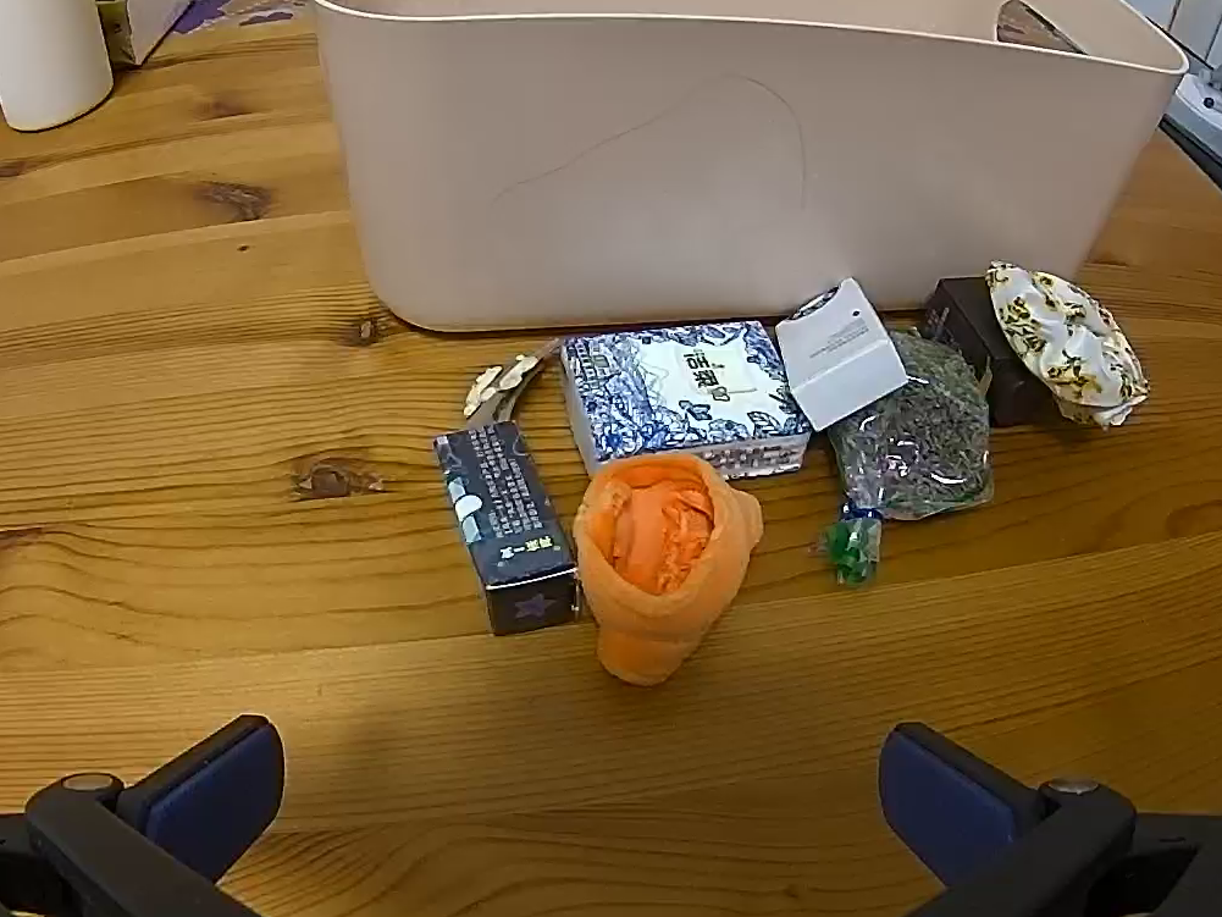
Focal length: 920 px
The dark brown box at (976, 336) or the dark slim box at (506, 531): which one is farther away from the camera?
the dark brown box
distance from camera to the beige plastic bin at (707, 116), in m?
0.221 m
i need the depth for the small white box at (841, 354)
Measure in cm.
23.7 cm
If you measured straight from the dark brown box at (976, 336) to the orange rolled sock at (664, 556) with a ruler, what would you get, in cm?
13.1 cm
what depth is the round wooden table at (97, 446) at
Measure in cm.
25.7 cm
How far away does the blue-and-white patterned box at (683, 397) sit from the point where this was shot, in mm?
249 mm
